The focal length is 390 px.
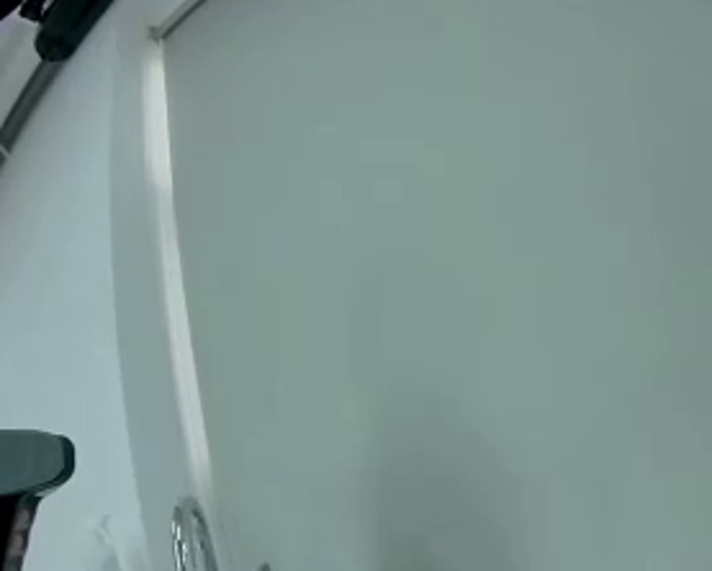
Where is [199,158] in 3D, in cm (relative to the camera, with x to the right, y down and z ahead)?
(-39.7, -34.7, 98.0)

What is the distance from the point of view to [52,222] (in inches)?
39.60

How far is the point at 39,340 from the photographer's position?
90.8 centimetres

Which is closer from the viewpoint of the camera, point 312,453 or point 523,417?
point 523,417

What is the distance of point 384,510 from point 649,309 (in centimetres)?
51.7

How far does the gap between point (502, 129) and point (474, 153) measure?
6.4 centimetres

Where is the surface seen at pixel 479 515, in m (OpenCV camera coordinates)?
(0.202, 0.342, 0.518)

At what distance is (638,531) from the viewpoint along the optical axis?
16.74 inches

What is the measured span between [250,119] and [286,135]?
13.9 centimetres

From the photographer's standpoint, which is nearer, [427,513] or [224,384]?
[427,513]

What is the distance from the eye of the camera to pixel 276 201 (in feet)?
2.724

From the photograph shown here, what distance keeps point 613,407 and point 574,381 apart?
67 millimetres

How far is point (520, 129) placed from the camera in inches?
25.82

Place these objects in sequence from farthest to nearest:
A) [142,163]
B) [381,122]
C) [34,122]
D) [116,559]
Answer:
[34,122], [142,163], [381,122], [116,559]

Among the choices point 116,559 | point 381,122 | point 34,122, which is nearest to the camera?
point 116,559

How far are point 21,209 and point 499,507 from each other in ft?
5.722

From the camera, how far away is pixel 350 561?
570 millimetres

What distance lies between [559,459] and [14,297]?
1606 millimetres

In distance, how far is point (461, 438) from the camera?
1.854ft

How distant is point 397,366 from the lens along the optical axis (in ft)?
2.088

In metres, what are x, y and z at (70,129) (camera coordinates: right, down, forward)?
(-0.899, -0.566, 1.087)

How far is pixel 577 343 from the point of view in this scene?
53.8cm
